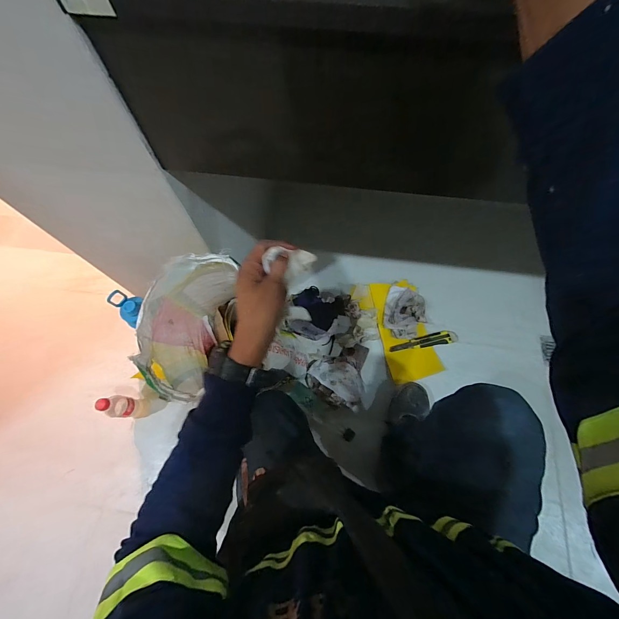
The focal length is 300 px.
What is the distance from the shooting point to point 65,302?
40.16 inches

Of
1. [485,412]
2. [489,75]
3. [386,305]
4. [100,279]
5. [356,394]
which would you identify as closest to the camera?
[489,75]

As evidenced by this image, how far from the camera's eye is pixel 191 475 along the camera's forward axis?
1.105 ft

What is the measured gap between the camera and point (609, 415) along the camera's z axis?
19.0cm

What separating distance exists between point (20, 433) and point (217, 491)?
0.93m

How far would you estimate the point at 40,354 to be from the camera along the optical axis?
963mm

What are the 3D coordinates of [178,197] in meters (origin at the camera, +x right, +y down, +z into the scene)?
(-0.216, -0.186, 0.494)

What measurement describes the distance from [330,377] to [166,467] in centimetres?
58.6

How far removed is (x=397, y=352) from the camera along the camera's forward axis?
94.3 centimetres

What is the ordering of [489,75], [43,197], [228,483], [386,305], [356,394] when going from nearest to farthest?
1. [489,75]
2. [228,483]
3. [43,197]
4. [356,394]
5. [386,305]

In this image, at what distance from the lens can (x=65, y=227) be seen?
2.296ft

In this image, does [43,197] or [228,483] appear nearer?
[228,483]

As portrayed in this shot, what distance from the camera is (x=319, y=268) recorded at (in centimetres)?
106.2

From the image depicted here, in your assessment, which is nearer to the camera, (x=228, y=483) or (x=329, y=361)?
(x=228, y=483)

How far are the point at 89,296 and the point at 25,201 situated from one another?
0.48 meters

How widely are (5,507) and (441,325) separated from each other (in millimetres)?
1384

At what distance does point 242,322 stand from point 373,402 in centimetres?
65.8

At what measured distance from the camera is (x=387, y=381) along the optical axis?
2.981ft

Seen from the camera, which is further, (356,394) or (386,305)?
(386,305)

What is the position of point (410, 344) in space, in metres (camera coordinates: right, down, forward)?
(0.321, 0.110, 0.941)

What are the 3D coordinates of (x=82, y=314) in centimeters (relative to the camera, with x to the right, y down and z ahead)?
(-76.8, 1.5, 100.6)

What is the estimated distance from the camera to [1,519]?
82.0cm

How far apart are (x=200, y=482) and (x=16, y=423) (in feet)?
3.10
